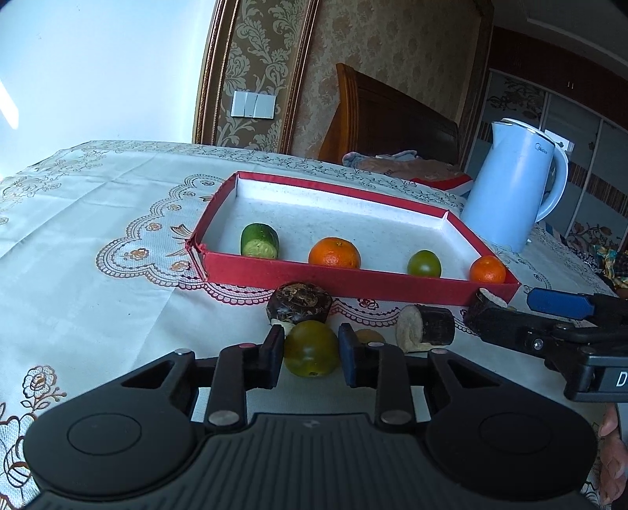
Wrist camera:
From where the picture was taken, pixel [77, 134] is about 587 millimetres away.
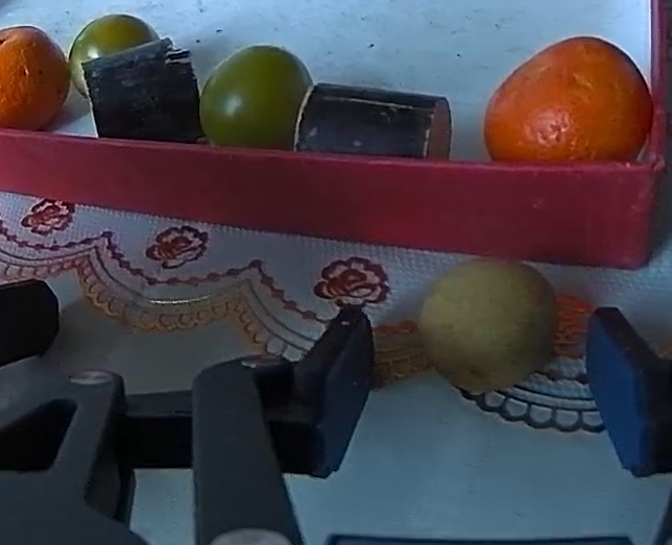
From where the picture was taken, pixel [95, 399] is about 88 millimetres away.
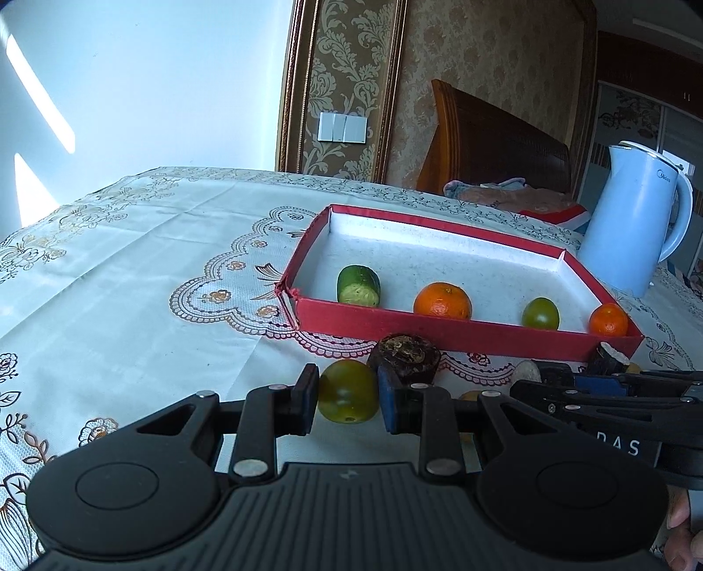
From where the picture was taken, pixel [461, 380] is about 204 millimetres away.
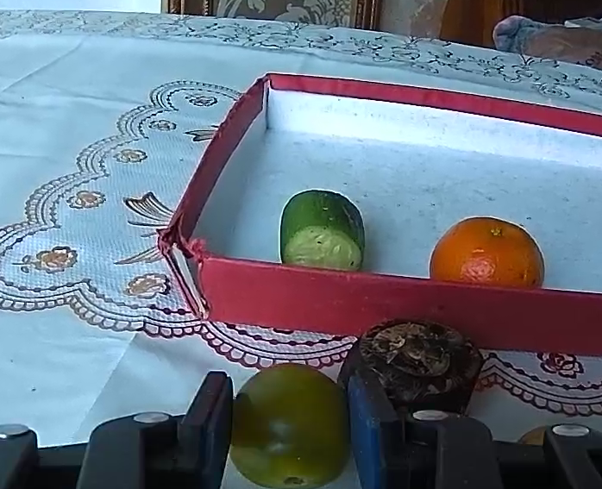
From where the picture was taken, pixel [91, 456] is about 87 millimetres away.
